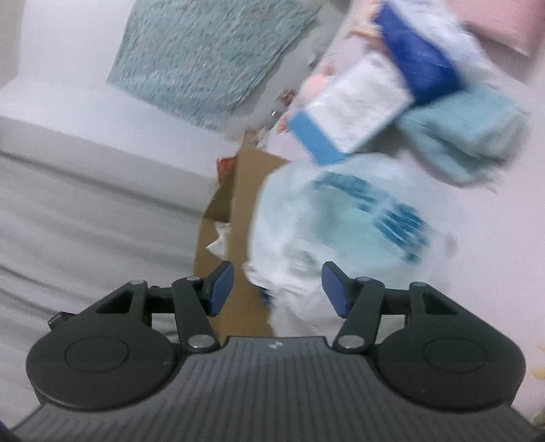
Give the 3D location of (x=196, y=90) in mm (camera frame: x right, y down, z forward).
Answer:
(-585, -891, 1673)

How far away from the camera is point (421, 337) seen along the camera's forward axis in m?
0.052

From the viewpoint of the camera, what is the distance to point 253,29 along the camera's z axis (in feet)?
4.462

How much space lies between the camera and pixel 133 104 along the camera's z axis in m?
1.707

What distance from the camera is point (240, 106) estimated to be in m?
1.810

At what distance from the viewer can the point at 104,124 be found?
1.545 metres

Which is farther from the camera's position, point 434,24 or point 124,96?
point 124,96

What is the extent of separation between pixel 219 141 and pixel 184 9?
1086mm

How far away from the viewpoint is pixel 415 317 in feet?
0.205

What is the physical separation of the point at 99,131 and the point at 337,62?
1801 mm

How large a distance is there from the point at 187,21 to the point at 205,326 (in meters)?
1.858

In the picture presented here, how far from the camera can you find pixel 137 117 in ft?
5.505

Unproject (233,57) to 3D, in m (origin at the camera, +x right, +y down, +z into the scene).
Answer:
(-0.288, -1.056, 1.508)

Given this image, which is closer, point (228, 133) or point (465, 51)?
point (465, 51)

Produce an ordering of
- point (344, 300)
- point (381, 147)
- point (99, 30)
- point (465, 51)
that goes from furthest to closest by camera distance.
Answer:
point (99, 30)
point (381, 147)
point (465, 51)
point (344, 300)

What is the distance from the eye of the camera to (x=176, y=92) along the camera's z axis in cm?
167.6

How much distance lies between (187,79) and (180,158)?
60.0cm

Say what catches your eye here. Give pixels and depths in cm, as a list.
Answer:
- folded teal cloth (477, 136): 13.7 cm
